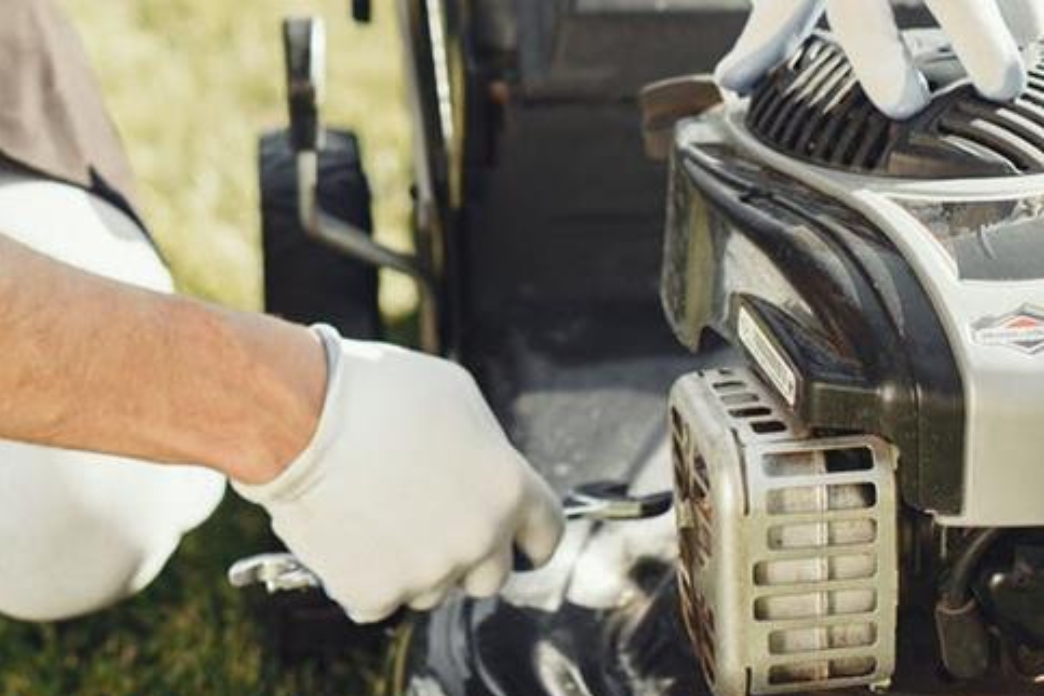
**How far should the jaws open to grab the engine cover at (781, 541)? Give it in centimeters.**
Somewhere near 7 cm.

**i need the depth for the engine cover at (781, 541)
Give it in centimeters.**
123 cm from the camera.

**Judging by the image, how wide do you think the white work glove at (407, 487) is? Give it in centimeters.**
I'd put it at 11 cm.

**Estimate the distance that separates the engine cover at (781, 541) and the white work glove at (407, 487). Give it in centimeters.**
Estimated: 15 cm.

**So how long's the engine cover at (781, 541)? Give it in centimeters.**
I'd guess 11 cm.

